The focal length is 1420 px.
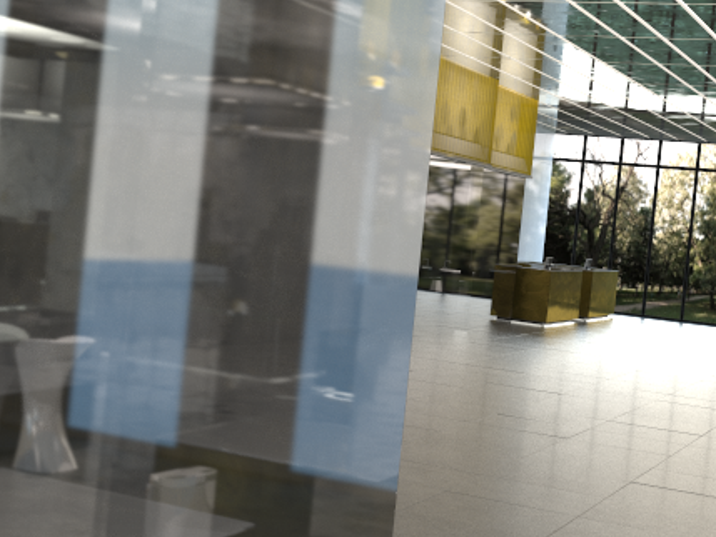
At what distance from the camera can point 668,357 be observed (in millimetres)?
32852

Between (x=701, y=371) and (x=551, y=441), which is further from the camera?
(x=701, y=371)

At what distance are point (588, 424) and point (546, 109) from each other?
22.2 meters

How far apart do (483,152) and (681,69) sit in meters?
5.74

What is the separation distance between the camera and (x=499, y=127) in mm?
35480

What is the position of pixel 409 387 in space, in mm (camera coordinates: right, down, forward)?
(750, 1748, 21416)

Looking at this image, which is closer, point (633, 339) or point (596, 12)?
point (596, 12)

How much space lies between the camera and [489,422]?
18.6 m

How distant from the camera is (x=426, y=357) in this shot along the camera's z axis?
26.4 m

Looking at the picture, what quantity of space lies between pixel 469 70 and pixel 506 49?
389 centimetres

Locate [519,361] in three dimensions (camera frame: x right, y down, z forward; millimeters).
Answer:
(3034, 1740, 27891)

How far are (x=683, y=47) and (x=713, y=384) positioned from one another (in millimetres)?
6295

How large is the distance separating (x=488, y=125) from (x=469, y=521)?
21969mm

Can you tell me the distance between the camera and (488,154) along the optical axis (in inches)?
1327

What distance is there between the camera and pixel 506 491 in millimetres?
13908

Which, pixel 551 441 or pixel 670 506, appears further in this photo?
pixel 551 441

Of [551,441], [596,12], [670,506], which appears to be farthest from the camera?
[596,12]

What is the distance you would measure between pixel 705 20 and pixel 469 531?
12879 millimetres

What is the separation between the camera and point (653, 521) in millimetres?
13339

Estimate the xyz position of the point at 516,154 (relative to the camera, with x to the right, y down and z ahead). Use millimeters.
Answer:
(4003, -2920, 37109)

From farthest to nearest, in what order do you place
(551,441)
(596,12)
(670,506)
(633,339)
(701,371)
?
(633,339) > (701,371) > (596,12) > (551,441) > (670,506)

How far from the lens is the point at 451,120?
102ft

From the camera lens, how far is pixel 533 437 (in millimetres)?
17733
